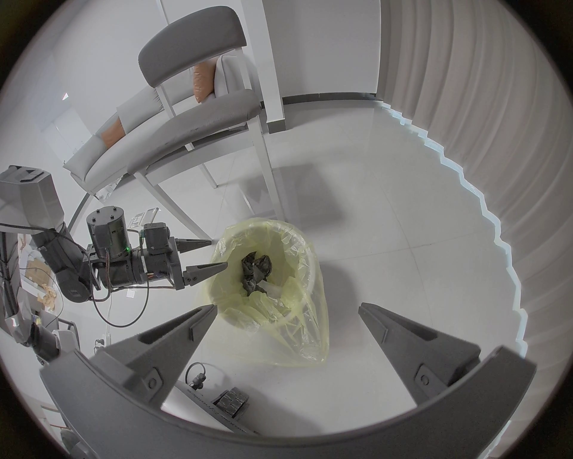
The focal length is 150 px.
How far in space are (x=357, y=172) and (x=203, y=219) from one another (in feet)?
2.698

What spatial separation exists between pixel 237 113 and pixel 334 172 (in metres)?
0.607

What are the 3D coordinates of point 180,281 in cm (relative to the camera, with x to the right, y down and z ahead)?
(-16.5, 8.1, 20.6)

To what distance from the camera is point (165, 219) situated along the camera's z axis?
78.5 cm

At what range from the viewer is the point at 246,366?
0.382 m

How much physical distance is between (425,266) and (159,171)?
90.5 centimetres

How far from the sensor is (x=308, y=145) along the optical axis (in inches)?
36.09

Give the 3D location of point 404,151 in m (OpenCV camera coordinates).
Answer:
(0.775, -0.507, 0.790)

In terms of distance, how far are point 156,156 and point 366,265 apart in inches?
26.86

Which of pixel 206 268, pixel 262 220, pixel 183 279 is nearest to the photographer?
pixel 183 279

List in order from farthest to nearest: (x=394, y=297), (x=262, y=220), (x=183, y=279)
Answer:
(x=394, y=297) > (x=262, y=220) > (x=183, y=279)

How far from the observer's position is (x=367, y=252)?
20.39 inches

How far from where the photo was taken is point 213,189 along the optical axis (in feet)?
2.708

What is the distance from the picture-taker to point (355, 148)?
0.848 m

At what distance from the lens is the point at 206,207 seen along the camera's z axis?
2.503 feet

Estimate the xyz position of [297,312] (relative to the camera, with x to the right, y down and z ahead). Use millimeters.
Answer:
(19, 136, 238)

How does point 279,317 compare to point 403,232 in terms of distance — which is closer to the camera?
point 279,317

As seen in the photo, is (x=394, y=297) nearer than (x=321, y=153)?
Yes

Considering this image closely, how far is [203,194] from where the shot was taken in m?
0.828

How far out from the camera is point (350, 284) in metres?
0.473

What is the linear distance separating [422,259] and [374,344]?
0.358 metres

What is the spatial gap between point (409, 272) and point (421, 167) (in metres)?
0.697
